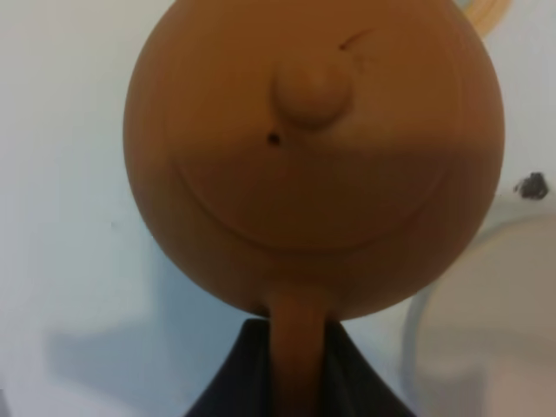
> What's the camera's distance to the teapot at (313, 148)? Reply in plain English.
The teapot at (313, 148) lies at roughly 9.2 cm from the camera.
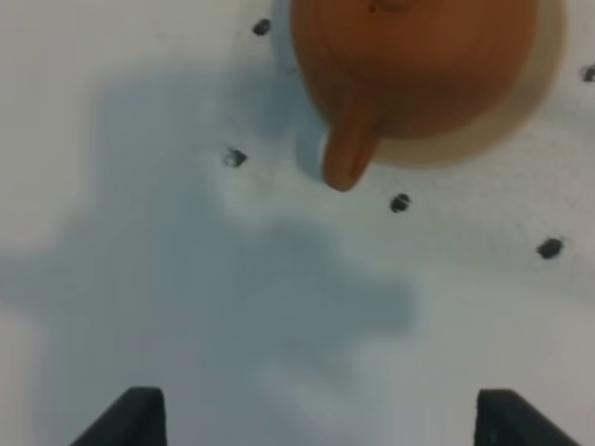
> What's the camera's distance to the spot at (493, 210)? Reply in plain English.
The spot at (493, 210) lies at roughly 29.2 cm from the camera.
